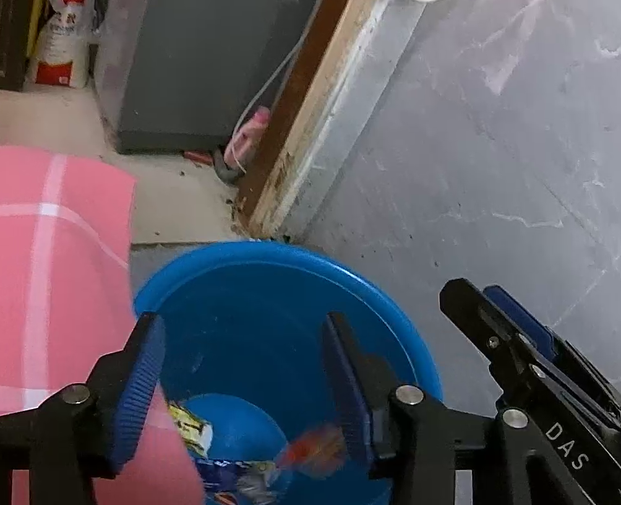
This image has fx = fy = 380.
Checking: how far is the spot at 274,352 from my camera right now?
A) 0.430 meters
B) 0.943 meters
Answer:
A
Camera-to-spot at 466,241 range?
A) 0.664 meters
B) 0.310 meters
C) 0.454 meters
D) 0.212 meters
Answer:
A
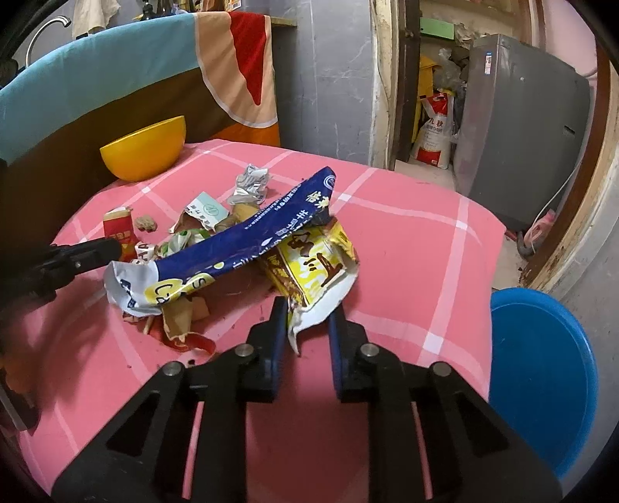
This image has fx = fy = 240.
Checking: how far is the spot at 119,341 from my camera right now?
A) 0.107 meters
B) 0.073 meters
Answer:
A
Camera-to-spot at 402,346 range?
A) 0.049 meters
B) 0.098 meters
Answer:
B
